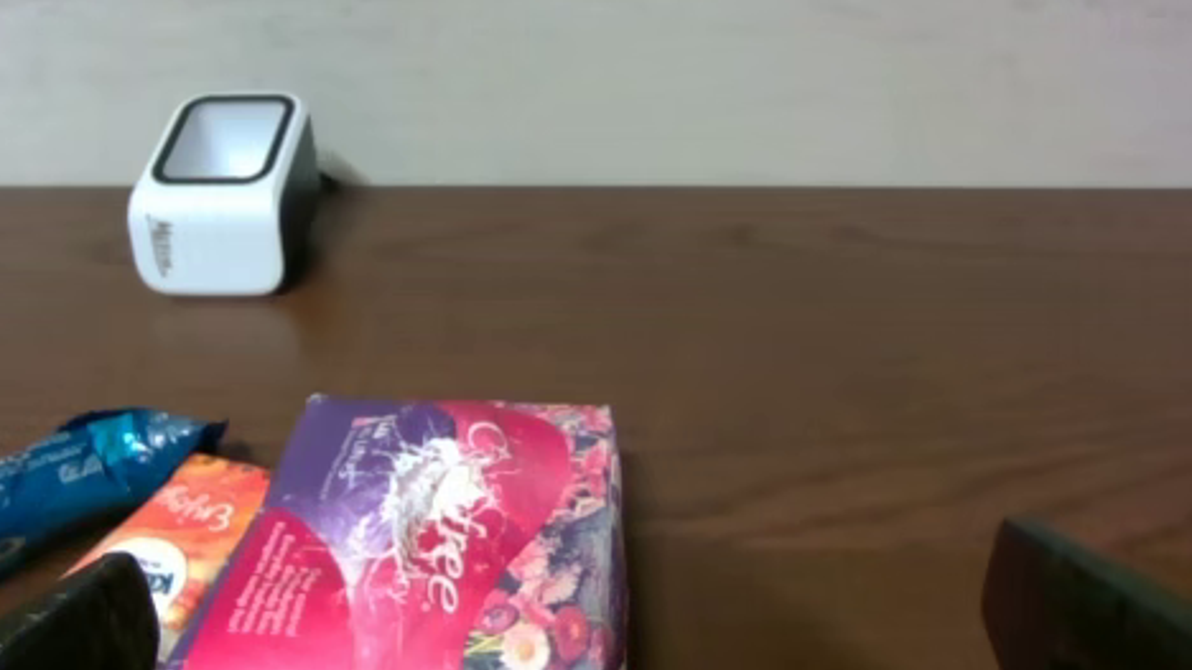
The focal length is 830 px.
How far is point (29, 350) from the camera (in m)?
0.439
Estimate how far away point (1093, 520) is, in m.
0.323
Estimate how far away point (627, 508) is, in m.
0.335
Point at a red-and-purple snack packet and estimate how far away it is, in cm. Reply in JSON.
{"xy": [406, 635], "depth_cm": 21.9}
